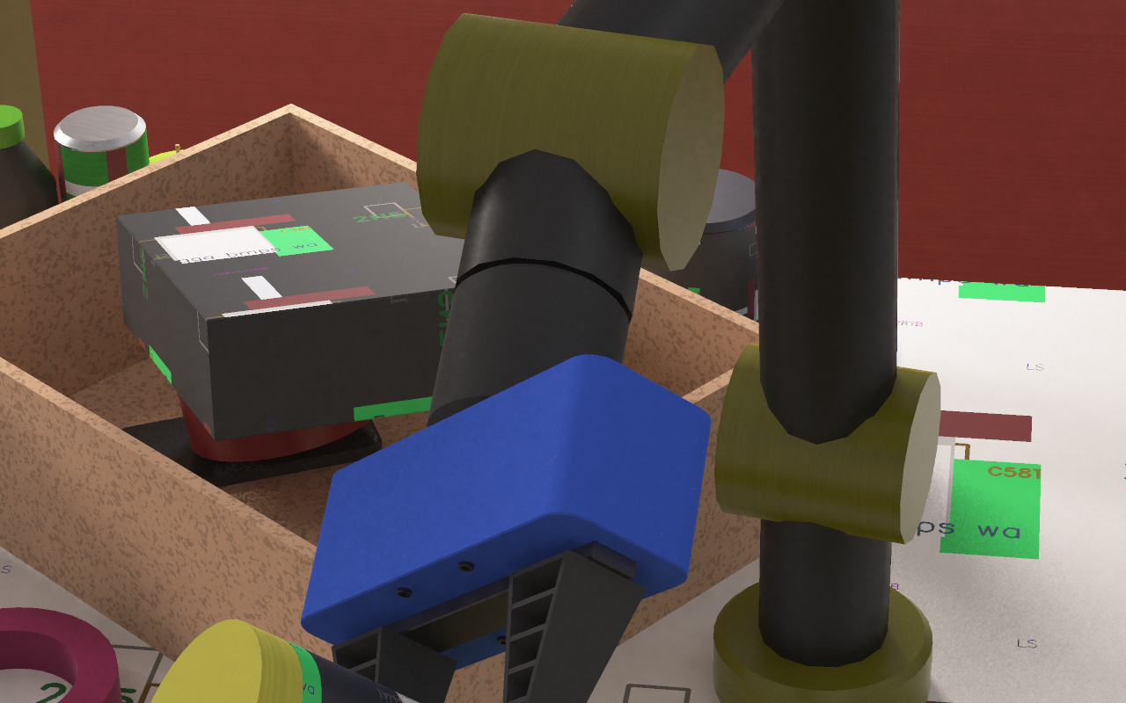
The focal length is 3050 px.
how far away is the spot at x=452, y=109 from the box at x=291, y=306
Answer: 0.44 metres
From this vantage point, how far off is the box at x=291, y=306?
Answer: 1.48 metres
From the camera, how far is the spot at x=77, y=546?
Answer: 1.57 metres
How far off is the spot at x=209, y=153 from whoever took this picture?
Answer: 1.76 metres
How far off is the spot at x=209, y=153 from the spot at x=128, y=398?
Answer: 0.15 metres
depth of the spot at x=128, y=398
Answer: 1.75 metres
